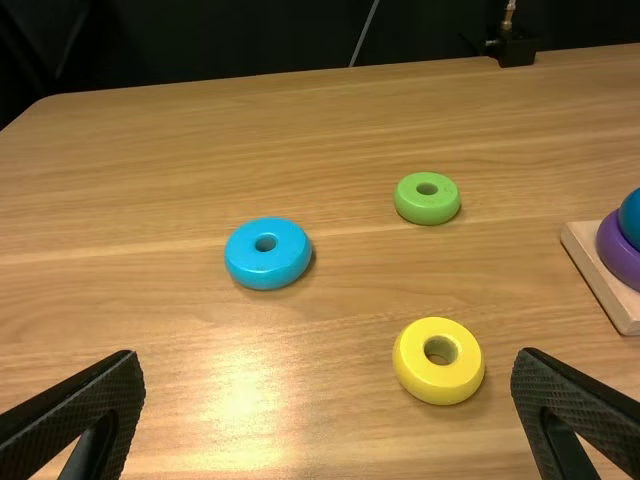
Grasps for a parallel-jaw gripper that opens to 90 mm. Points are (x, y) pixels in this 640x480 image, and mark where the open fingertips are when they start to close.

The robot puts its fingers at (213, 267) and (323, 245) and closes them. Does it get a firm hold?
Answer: Yes

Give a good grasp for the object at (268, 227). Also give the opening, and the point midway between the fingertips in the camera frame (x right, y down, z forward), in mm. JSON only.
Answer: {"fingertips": [[213, 272], [323, 246]], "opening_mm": 82, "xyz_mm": [-40, 16, 288]}

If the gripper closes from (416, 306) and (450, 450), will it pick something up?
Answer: Yes

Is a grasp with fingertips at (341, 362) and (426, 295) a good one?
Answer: No

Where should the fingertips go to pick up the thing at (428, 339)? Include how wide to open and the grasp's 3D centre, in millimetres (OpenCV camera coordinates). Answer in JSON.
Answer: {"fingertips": [[376, 348], [501, 390]], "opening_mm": 69, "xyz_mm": [63, 73, 217]}

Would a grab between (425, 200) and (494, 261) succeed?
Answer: No

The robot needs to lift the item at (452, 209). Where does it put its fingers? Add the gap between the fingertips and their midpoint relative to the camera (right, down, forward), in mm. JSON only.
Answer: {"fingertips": [[380, 199], [472, 209]], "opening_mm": 74, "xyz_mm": [84, -28, 322]}

